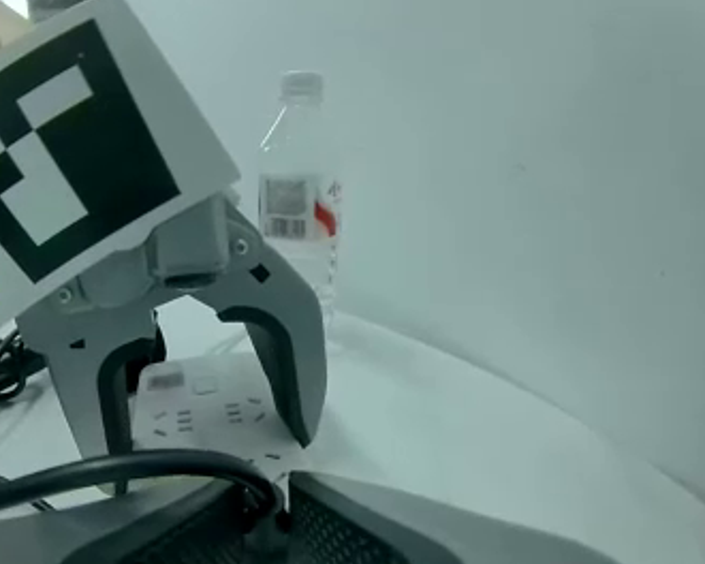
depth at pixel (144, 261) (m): 0.09
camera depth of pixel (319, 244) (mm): 236
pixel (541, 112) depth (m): 0.22
